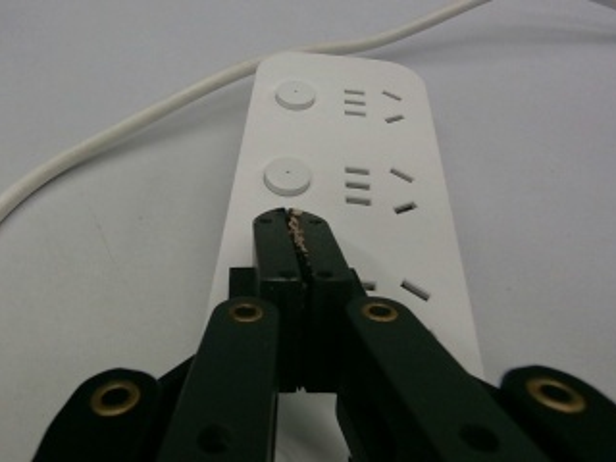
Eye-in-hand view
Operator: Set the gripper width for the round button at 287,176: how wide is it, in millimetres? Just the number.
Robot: 14
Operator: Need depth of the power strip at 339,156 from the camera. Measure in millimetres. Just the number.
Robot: 136
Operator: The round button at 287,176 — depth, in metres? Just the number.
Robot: 0.128
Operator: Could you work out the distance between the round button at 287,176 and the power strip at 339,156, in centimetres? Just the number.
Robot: 2.1
